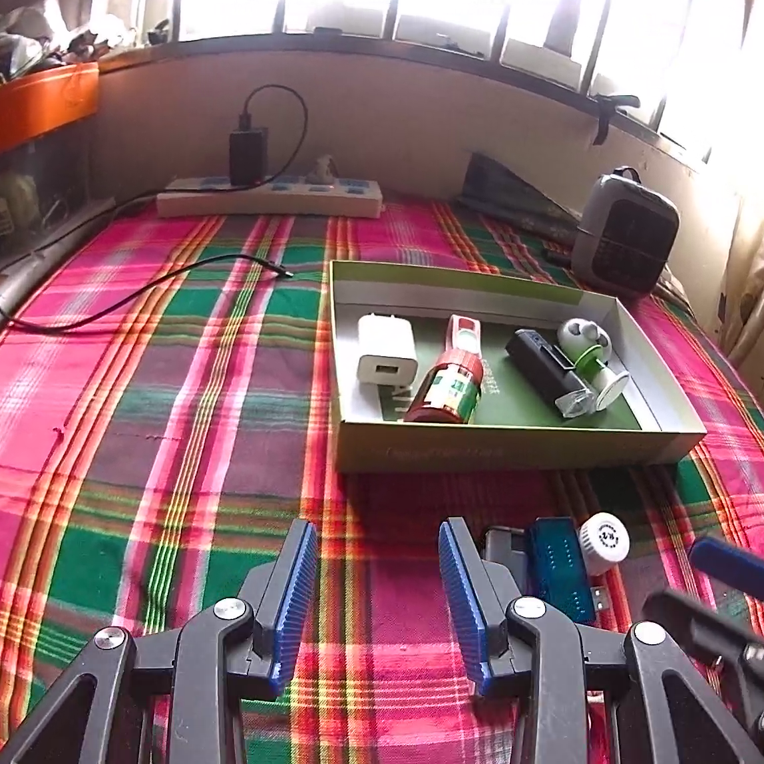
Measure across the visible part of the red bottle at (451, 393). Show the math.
Real span ~ 2.8 cm
Edge pixels: (424, 379), (475, 406)
Apparent span = sqrt((475 - 424)**2 + (406 - 379)**2) = 58 px
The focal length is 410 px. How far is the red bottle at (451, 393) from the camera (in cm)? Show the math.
Depth = focal length * real span / apparent span = 410 * 2.8 / 58 = 19.8 cm
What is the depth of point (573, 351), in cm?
27.7
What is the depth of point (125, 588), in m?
0.139
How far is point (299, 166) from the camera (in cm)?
45.7
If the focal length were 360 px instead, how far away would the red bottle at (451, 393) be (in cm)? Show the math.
Depth = focal length * real span / apparent span = 360 * 2.8 / 58 = 17.4 cm
